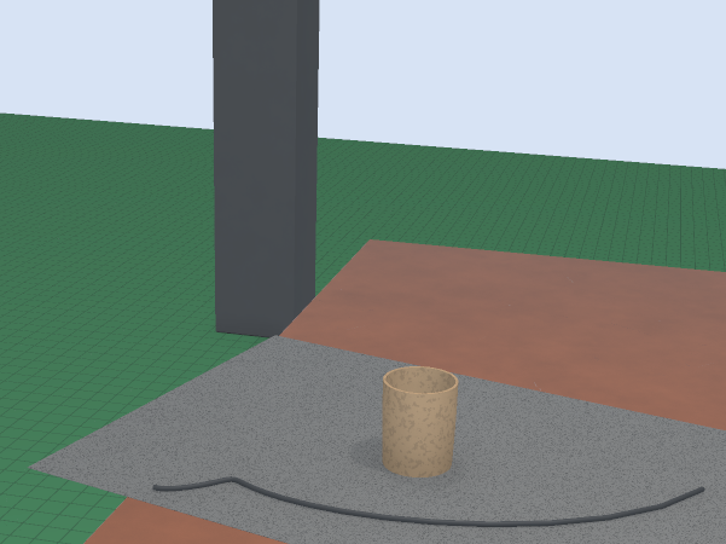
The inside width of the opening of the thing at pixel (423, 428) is 1.9 inches.
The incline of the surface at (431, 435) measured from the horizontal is 88 degrees.
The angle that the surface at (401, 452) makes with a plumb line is 2 degrees.
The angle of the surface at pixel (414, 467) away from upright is 3 degrees.
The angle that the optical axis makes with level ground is 17 degrees.
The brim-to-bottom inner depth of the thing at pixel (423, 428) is 2.3 inches.
